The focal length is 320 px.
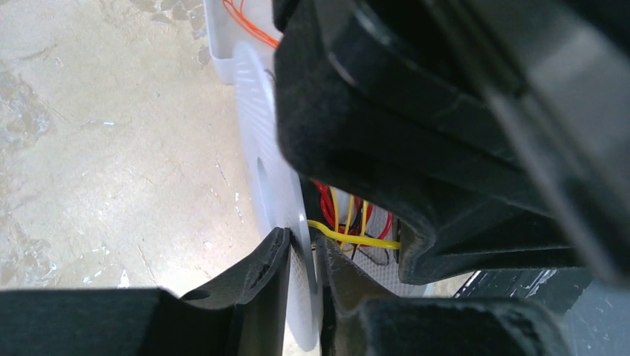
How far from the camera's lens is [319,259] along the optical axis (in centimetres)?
10.6

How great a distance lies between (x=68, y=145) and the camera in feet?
0.973

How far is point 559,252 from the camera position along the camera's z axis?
3.51 inches

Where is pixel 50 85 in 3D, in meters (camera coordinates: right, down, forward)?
(-0.255, -0.090, 0.298)

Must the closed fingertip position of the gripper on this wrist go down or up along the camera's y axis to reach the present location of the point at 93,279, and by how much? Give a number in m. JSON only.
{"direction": "down", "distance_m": 0.067}

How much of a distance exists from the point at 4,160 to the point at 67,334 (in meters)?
0.367

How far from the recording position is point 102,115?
0.304 m

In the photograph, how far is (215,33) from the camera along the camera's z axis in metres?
0.324

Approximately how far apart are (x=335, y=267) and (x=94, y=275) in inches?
11.73

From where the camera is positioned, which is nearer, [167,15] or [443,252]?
[443,252]

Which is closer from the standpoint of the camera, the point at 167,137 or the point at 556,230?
the point at 556,230

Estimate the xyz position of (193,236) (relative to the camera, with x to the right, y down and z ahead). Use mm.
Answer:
(-123, 54, 309)

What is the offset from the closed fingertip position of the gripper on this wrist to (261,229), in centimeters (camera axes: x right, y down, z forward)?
(-4.7, 2.1, 15.2)

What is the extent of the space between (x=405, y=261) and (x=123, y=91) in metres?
0.321

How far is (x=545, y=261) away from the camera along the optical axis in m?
0.093

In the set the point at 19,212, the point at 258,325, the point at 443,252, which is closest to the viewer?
the point at 258,325

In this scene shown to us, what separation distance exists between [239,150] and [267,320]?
0.265 meters

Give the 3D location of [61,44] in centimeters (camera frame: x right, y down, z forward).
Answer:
(-24.7, -13.0, 30.2)

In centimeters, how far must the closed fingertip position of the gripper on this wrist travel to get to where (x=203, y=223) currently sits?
19.6

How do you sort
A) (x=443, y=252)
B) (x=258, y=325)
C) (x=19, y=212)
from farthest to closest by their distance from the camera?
1. (x=19, y=212)
2. (x=443, y=252)
3. (x=258, y=325)

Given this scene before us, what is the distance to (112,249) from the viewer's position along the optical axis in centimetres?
29.6

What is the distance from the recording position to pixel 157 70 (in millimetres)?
316

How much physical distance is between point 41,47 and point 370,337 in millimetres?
405

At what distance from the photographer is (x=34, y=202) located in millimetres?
288

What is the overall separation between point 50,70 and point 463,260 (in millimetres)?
383

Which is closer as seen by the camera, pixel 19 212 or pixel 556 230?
pixel 556 230

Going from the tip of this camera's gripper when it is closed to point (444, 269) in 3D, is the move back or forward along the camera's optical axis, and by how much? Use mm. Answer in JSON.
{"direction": "back", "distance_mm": 35}
